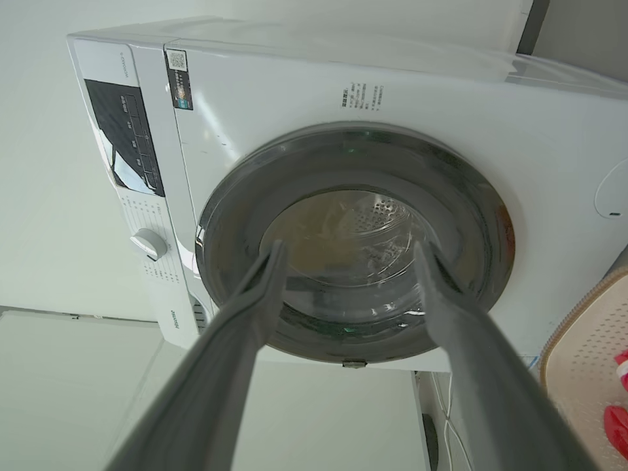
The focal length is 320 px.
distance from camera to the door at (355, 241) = 22 in.
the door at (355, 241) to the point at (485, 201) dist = 9 in.
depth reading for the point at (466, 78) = 14 in.
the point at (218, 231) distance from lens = 19 in.
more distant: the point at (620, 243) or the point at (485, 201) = The point at (620, 243).
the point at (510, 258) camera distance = 18 in.
